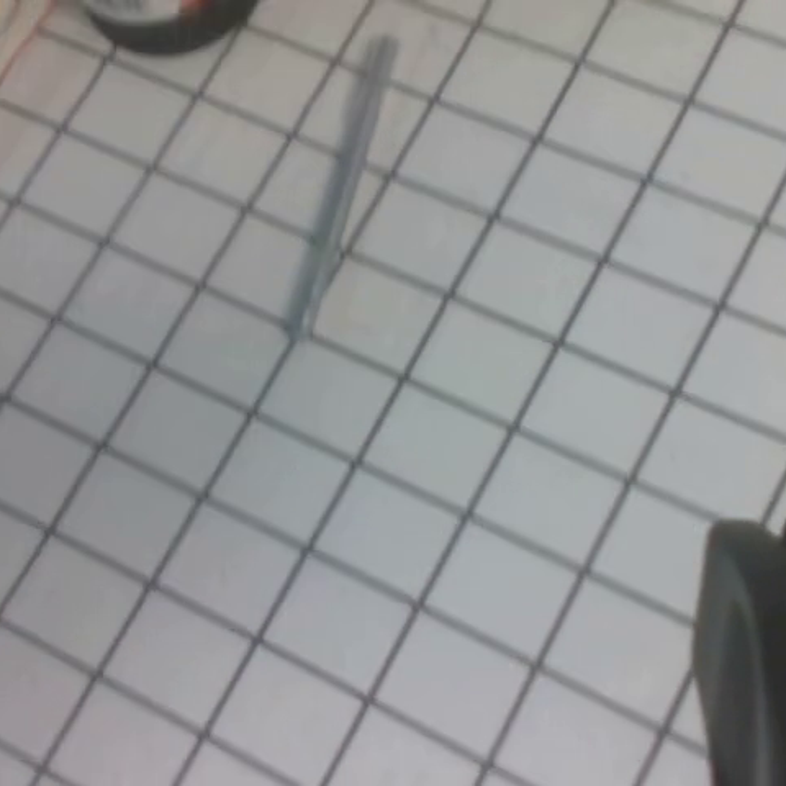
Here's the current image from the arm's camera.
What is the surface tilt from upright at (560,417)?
About 90°
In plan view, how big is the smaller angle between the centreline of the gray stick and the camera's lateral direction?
About 75°
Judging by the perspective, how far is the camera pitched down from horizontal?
About 73°
